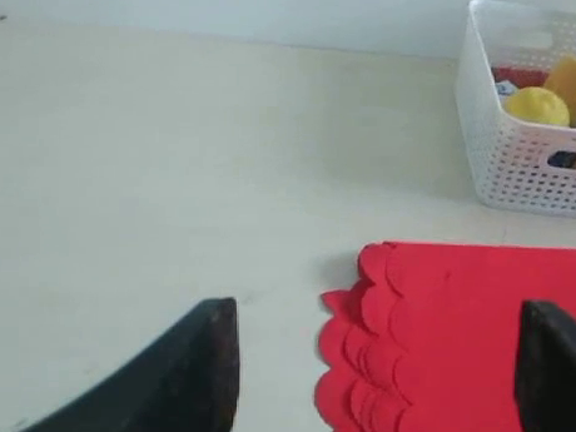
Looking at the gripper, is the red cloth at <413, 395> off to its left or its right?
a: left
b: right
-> b
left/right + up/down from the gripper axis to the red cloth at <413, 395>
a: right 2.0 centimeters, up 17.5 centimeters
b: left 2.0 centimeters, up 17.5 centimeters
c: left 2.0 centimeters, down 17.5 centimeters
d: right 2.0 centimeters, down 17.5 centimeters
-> d
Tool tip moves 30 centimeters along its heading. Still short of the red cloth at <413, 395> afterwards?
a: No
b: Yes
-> a
